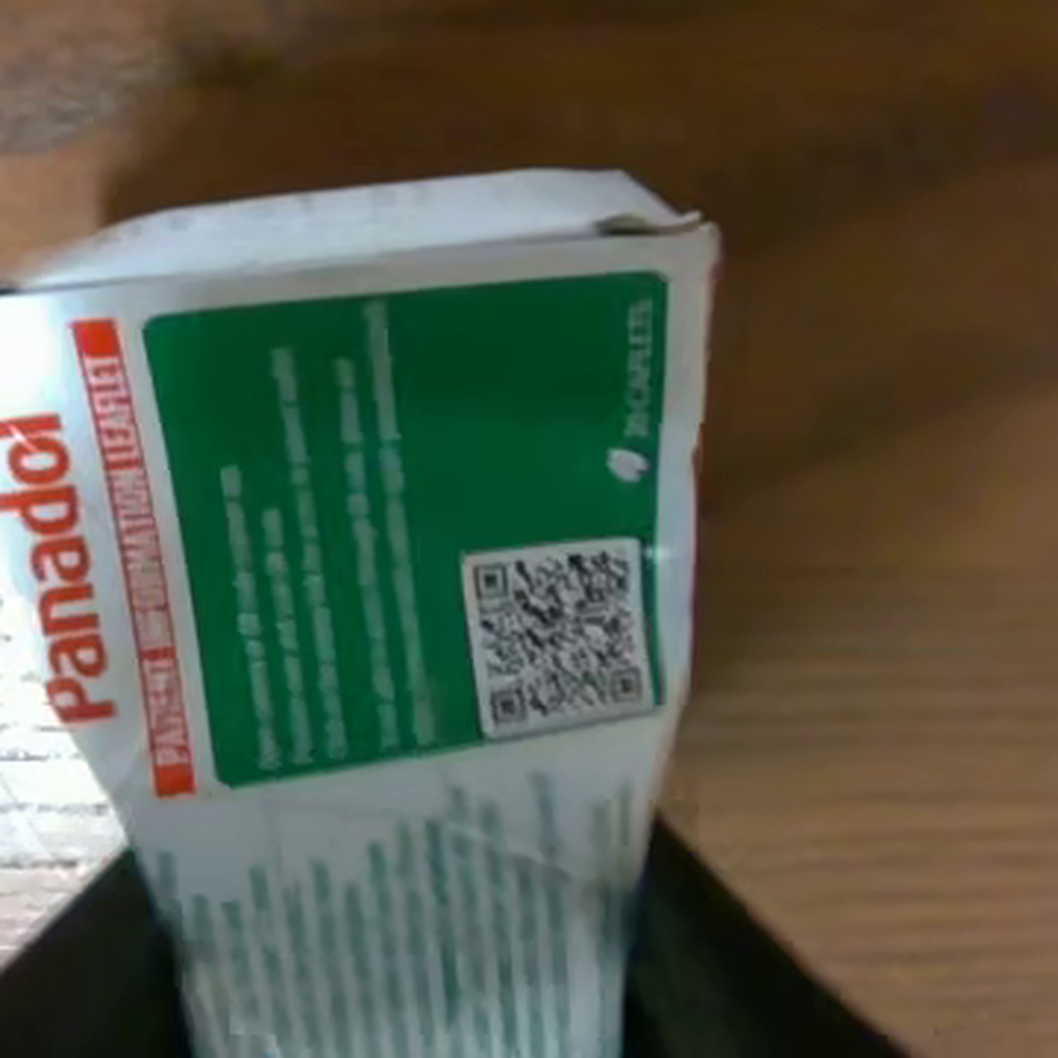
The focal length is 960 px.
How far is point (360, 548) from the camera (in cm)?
6.6
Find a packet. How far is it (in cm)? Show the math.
Location: (321, 409)
Edge pixels: (22, 614), (689, 614)
Size in pixels = 689 − 22 = 667 px
Actual size ≈ 4.8 cm
Distance = focal length × actual size / size in pixels = 960 × 4.8 / 667 = 6.9 cm
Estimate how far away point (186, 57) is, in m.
0.080
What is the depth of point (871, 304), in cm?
8.7
